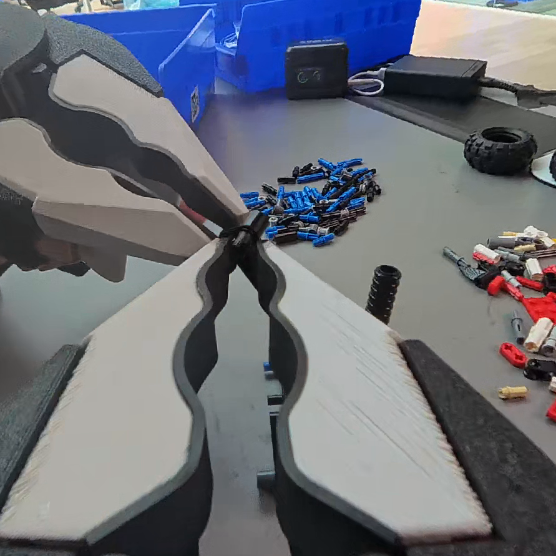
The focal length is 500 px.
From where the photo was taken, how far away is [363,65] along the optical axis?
2.368 feet

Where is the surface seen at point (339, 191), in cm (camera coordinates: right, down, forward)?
(4.9, -7.2, 42.3)

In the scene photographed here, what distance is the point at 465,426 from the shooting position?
0.08 metres

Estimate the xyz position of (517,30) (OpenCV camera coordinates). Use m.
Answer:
(1.649, -1.724, 3.681)

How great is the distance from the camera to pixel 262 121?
1.892 feet

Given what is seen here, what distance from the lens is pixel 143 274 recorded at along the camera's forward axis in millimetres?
350

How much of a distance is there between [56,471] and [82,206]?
0.338 ft

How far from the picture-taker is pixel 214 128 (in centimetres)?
57.0

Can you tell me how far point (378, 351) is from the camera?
0.311ft

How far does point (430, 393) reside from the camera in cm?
8.6

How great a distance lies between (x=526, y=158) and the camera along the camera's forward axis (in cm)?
43.1

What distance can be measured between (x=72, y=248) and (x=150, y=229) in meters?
0.05

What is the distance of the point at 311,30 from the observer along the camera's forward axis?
649 mm

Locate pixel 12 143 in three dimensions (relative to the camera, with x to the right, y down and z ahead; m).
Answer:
(-0.090, -0.046, 0.165)
